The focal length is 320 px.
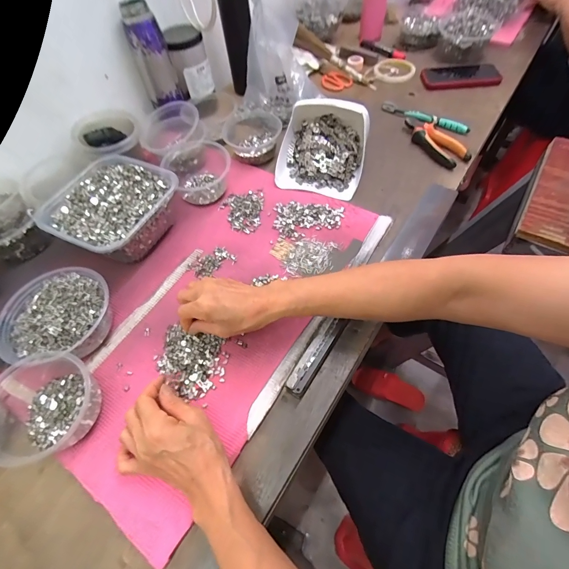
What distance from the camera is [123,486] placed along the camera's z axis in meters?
0.343

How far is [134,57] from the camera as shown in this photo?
1.937 feet

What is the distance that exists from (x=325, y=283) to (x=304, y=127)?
1.329 feet

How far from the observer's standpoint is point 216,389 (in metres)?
0.392

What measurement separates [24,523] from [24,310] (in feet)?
0.795

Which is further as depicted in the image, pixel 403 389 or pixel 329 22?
pixel 403 389

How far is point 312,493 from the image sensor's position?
0.901 meters

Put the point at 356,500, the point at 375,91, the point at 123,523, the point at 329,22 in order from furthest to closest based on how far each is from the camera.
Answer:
the point at 329,22 → the point at 375,91 → the point at 356,500 → the point at 123,523

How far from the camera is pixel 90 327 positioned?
396mm

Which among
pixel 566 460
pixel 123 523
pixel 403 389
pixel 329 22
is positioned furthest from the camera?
pixel 403 389

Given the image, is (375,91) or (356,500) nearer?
(356,500)

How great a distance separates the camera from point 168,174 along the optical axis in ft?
1.664

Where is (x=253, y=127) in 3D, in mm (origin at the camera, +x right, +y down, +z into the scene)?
(-67, -338, 684)

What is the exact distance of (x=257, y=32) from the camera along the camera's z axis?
2.013 ft

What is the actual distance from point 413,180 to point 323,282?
0.329 metres

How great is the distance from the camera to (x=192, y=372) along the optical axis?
400 millimetres

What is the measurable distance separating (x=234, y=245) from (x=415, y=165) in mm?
371

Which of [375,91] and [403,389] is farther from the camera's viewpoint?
[403,389]

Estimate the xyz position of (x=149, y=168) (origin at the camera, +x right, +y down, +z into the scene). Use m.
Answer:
(-0.219, -0.188, 0.513)

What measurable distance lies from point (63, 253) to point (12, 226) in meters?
0.074

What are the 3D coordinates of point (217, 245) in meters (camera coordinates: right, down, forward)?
(-0.108, -0.063, 0.512)

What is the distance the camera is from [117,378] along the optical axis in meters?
0.408

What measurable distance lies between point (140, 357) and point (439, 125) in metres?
0.701
